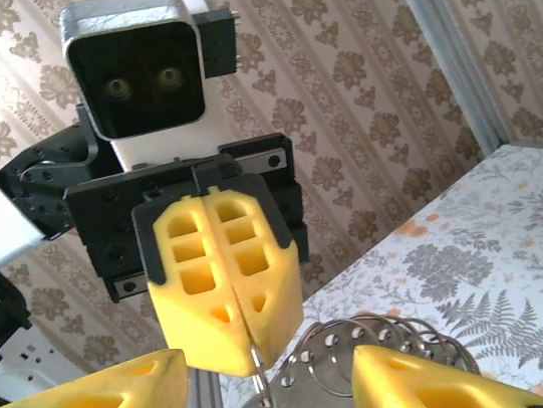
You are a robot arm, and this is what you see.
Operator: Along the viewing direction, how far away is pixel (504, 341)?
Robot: The estimated depth of pixel (504, 341) from the camera is 444 millimetres.
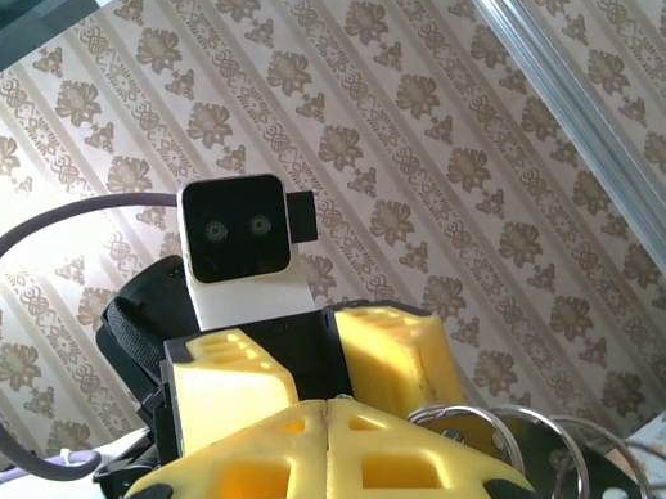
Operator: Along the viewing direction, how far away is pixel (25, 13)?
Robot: The estimated depth of pixel (25, 13) from the camera is 2638 millimetres.
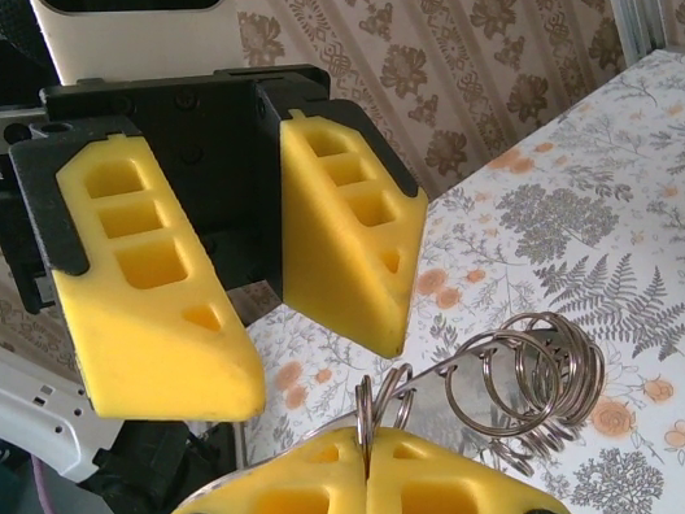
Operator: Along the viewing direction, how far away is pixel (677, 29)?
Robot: The estimated depth of pixel (677, 29) from the camera is 667 millimetres.
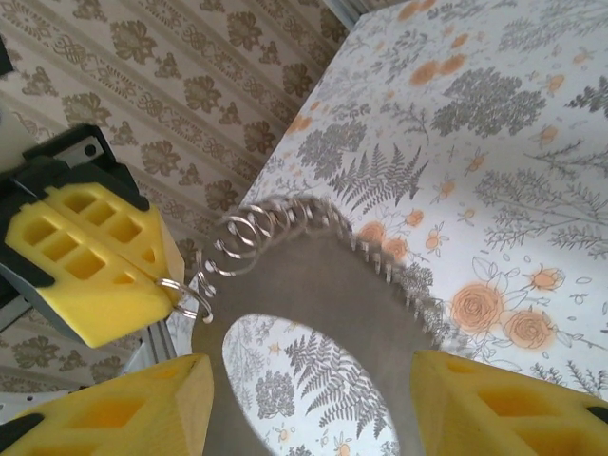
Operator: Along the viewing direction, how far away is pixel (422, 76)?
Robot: The estimated depth of pixel (422, 76) from the camera is 487 millimetres.
